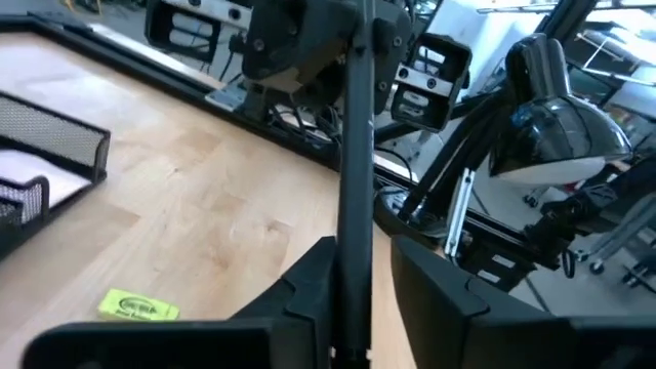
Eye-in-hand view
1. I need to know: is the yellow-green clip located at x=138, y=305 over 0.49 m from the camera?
nope
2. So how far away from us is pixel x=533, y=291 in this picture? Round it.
I'd estimate 2.52 m.
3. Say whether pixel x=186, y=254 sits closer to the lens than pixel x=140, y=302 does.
nope
